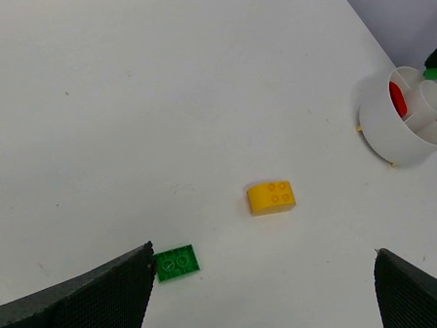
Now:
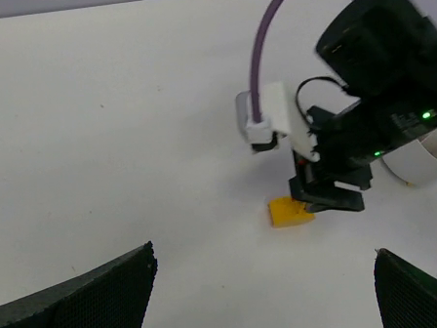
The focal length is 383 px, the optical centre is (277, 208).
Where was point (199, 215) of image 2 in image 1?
[174, 204]
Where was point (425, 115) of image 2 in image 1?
moved
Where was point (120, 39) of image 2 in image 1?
[85, 22]
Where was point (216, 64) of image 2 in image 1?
[189, 47]
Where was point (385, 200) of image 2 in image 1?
[369, 182]
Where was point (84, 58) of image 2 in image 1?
[45, 42]
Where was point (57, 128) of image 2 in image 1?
[17, 117]
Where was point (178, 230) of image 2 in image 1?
[151, 221]
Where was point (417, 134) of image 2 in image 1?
moved
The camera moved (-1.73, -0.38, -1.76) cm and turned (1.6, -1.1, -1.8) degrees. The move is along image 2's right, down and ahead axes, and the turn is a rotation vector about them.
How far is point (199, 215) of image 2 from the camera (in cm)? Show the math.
In image 1: (174, 204)
Lens distortion: small
Corrected for the turn = (174, 204) rotated by (-1.6, 1.1, 1.8) degrees = (182, 212)
Parallax in x = 182 - 199 = -17 px
Pixels from centre = 182 - 277 = -95 px
Depth = (focal length * move right - pixels from centre * move ahead) / parallax = (383 * (-1.73) - (-95) * (-1.76)) / (-17) = (-662.59 - 167.2) / (-17) = -829.79 / (-17) = 48.8 cm
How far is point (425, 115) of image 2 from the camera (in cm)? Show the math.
In image 1: it moved, so can't triangulate
Depth: about 29.5 cm
